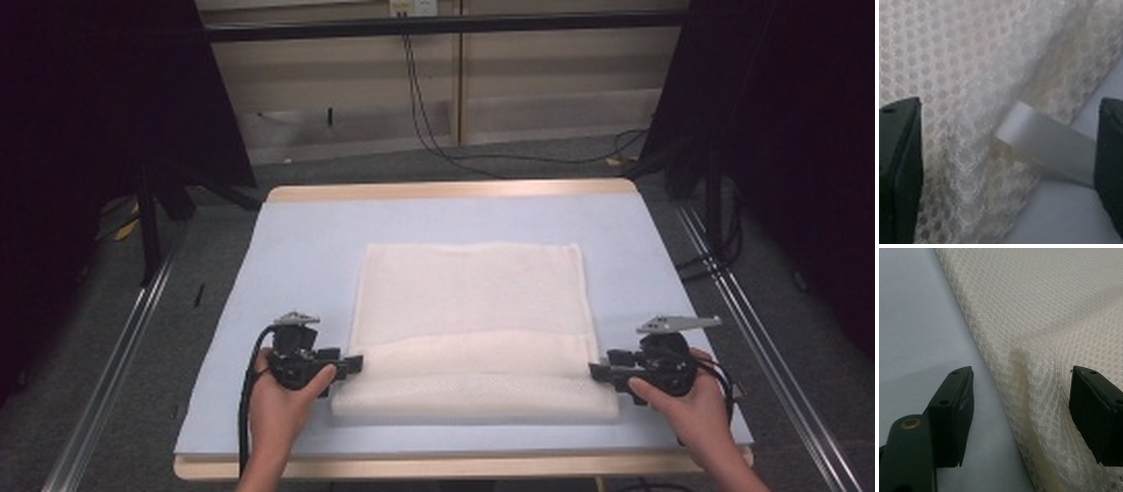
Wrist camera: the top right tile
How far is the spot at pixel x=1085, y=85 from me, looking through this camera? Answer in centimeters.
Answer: 10.8 cm
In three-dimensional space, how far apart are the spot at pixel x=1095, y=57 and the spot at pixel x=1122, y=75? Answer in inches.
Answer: 0.3 in
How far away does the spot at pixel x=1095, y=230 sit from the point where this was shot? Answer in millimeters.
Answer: 111 mm
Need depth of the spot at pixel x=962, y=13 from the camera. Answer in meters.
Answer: 0.161 m
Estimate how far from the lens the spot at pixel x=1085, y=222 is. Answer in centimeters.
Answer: 11.2 cm
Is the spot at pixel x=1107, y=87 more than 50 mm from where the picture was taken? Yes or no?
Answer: yes
